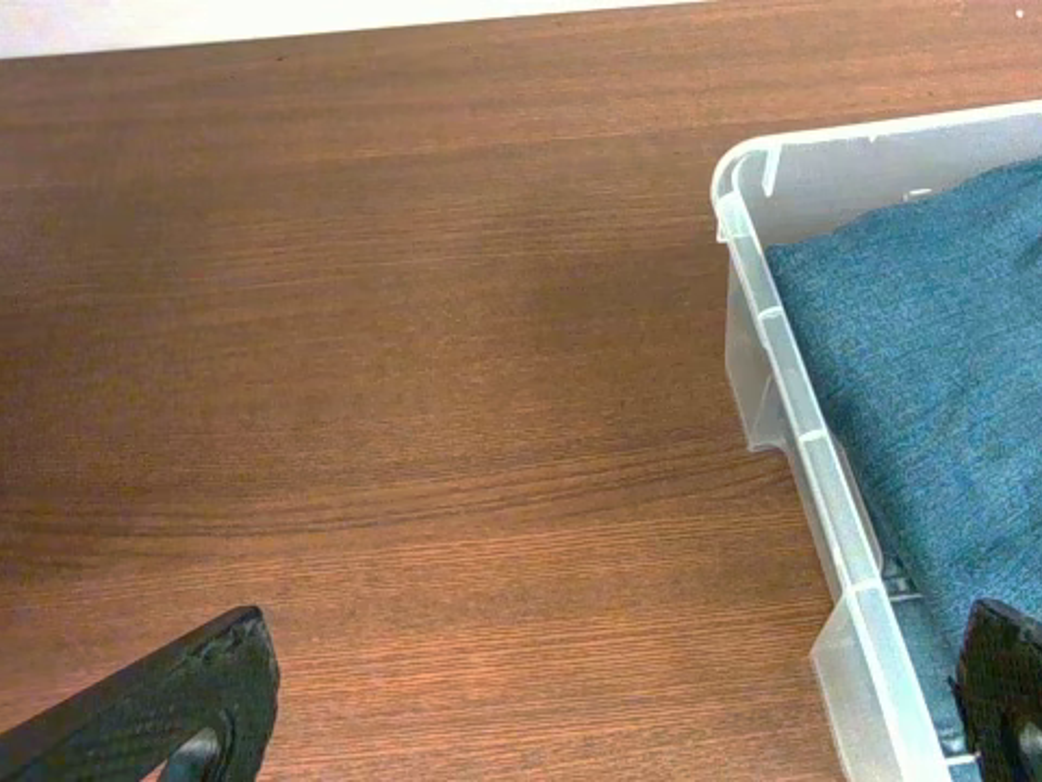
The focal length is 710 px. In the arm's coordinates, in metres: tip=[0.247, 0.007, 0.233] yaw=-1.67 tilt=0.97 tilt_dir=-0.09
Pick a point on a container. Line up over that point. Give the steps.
Container: at (797, 181)
Going straight down, the gripper lands at: (629, 746)
Error right in the picture ≈ 0.076 m
Error up in the picture ≈ 0.222 m
Picture right, in the arm's axes = (cos(yaw), sin(yaw)) = (cos(-1.67), sin(-1.67)) = (-0.099, -0.995)
Picture up, in the arm's axes = (-sin(yaw), cos(yaw)) = (0.995, -0.099)
Move = error right · picture right + error up · picture up = 0.076 · (-0.099, -0.995) + 0.222 · (0.995, -0.099) = (0.213, -0.098) m
New position = tip + move = (0.247, 0.007) + (0.213, -0.098) = (0.460, -0.091) m
Distance to move = √(0.213² + (-0.098)²) = 0.234 m
Lined up before moving (within 0.02 m)? 0.234 ≥ 0.02, so no
